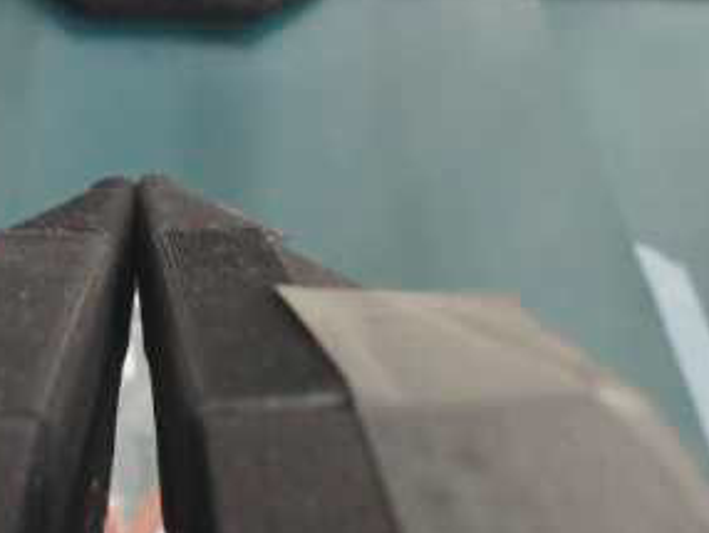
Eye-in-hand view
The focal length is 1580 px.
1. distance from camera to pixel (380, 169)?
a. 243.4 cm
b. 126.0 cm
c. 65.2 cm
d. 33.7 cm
c
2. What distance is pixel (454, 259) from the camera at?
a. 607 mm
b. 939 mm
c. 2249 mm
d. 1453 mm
a
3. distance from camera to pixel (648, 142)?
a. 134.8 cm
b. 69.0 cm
b
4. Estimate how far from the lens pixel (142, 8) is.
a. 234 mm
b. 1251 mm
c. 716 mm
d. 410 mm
c
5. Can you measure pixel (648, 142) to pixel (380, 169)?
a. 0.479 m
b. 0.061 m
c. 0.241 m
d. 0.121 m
d
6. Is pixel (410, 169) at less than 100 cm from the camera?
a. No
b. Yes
b
